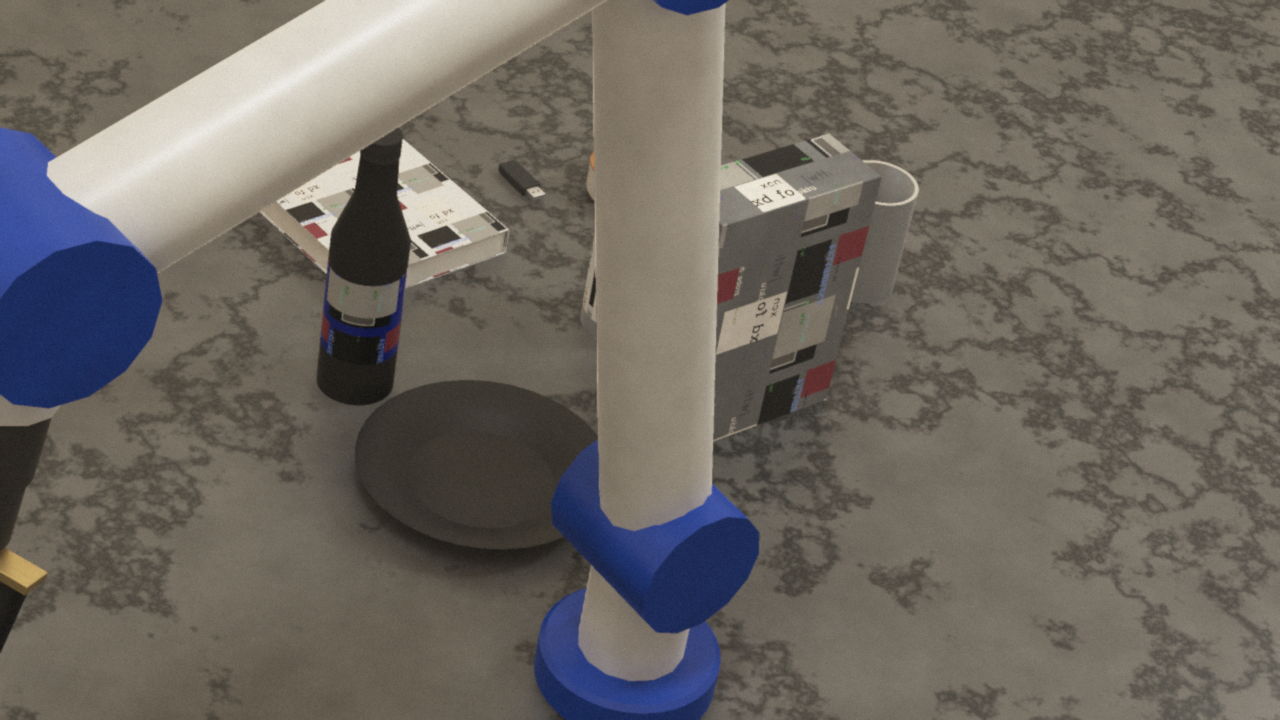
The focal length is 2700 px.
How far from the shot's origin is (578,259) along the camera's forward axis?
2.27m

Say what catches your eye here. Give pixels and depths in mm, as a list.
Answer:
- plate [471, 461]: 2041 mm
- box [786, 276]: 2040 mm

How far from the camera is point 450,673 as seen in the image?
6.123 ft

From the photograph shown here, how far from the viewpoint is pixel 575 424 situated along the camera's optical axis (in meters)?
2.07

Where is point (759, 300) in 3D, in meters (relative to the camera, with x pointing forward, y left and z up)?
(2.037, -0.090, 0.045)

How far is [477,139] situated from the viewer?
2394mm

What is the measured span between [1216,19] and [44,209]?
1.75m

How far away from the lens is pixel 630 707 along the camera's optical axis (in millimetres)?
1820

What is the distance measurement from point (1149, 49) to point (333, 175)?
89.5 cm

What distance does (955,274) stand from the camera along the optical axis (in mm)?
2342

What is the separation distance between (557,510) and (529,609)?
0.15 meters

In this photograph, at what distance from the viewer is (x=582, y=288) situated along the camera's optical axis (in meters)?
2.24

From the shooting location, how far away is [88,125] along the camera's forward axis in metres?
2.32

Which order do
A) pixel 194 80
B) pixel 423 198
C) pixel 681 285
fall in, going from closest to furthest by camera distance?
pixel 194 80
pixel 681 285
pixel 423 198

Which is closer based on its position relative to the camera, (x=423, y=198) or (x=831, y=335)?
(x=831, y=335)

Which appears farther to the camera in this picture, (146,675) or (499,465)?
(499,465)

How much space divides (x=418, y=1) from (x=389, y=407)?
72.4 cm

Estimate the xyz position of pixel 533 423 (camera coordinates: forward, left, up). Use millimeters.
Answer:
(2076, 82, -49)
